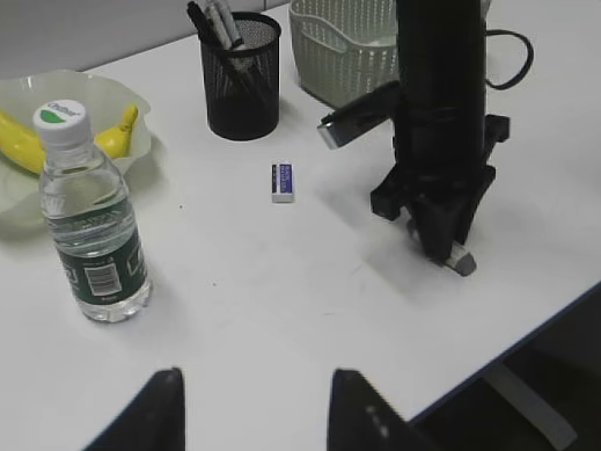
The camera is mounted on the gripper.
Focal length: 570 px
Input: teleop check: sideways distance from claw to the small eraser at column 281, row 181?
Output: Probably 0.03 metres right.
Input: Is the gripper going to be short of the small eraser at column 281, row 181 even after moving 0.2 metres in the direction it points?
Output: Yes.
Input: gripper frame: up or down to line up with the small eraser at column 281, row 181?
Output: It's down.
